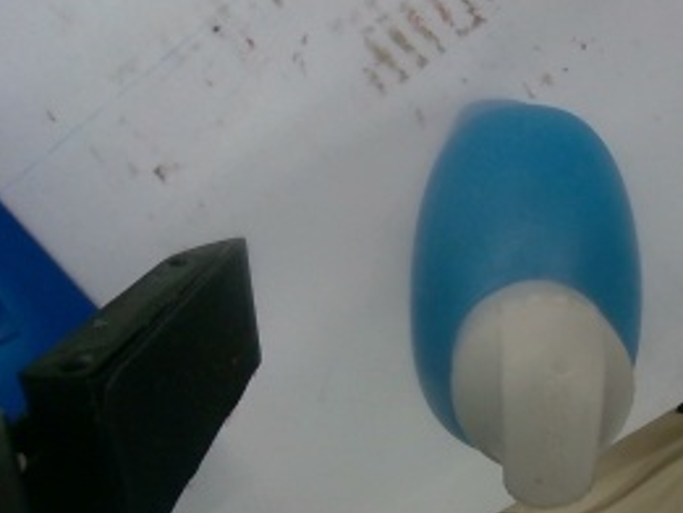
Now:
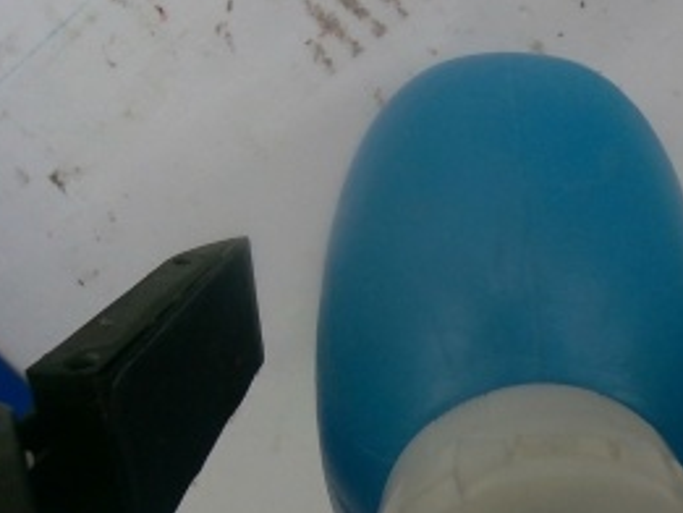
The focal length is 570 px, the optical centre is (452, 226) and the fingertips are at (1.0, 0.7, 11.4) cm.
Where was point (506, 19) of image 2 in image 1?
[522, 56]
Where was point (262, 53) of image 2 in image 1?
[329, 78]
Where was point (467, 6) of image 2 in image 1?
[492, 45]
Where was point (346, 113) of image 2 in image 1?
[393, 127]
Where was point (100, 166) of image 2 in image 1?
[194, 163]
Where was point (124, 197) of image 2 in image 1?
[212, 189]
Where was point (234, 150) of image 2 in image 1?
[302, 154]
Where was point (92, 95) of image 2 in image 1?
[192, 107]
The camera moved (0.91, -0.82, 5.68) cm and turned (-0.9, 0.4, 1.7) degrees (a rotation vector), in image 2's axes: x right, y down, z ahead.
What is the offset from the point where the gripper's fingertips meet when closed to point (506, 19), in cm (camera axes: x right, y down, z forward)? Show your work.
Match in image 1: (522, 56)
Lens distortion: small
Corrected for the turn = (522, 56) rotated by (0.9, -0.4, -1.7) degrees = (513, 44)
Disparity in y = 44 - 19 = 25 px
Pixels from centre = 44 - 226 = -182 px
Depth = (focal length * move down - pixels from centre * move ahead) / disparity = (570 * (-0.82) - (-182) * 5.68) / 25 = (-467.4 - (-1033.76)) / 25 = 566.36 / 25 = 22.7 cm
Right of the camera = (x - centre x) * depth / focal length = (506 - 452) * 22.7 / 570 = 2.2 cm
Down from the camera = (y - centre y) * depth / focal length = (19 - 226) * 22.7 / 570 = -8.2 cm
Offset = (right, down, depth) - fingertips = (2.2, -8.2, 22.7) - (1.0, 0.7, 11.4) = (1.2, -8.9, 11.3) cm
Would the fingertips close on that exact spot? no
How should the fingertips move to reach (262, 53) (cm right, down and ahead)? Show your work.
Match in image 1: (329, 78)
Lens distortion: small
Corrected for the turn = (329, 78) rotated by (0.9, -0.4, -1.7) degrees = (320, 72)
Disparity in x = 320 - 262 = 58 px
Pixels from centre = 320 - 452 = -132 px
Depth = (focal length * move right - pixels from centre * move ahead) / disparity = (570 * 0.91 - (-132) * 5.68) / 58 = (518.7 - (-749.76)) / 58 = 1268.46 / 58 = 21.9 cm
Right of the camera = (x - centre x) * depth / focal length = (262 - 452) * 21.9 / 570 = -7.3 cm
Down from the camera = (y - centre y) * depth / focal length = (53 - 226) * 21.9 / 570 = -6.6 cm
Offset = (right, down, depth) - fingertips = (-7.3, -6.6, 21.9) - (1.0, 0.7, 11.4) = (-8.3, -7.3, 10.5) cm
Would the fingertips close on that exact spot? no
